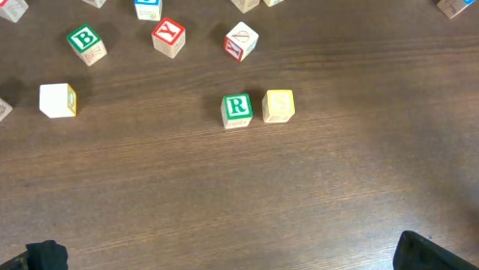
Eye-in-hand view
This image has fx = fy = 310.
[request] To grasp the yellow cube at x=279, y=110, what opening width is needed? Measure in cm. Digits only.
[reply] 3.5
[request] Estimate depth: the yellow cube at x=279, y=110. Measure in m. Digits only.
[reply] 0.363
